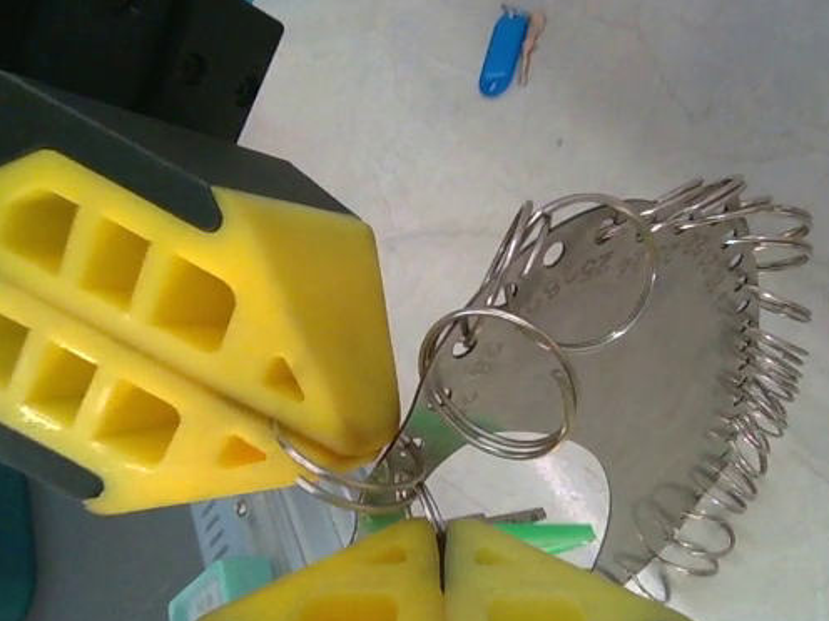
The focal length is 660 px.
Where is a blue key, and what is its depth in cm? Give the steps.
Pixel: (500, 52)
Edges: (496, 95), (523, 11)
Size in pixels = sqrt((523 - 496)^2 + (95 - 11)^2) = 88 px
Physical size: about 4.6 cm
Depth = focal length * physical size / size in pixels = 660 * 4.6 / 88 = 34.5 cm
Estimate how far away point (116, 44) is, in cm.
11.8
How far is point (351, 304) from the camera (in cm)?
9.4
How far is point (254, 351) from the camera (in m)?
0.084
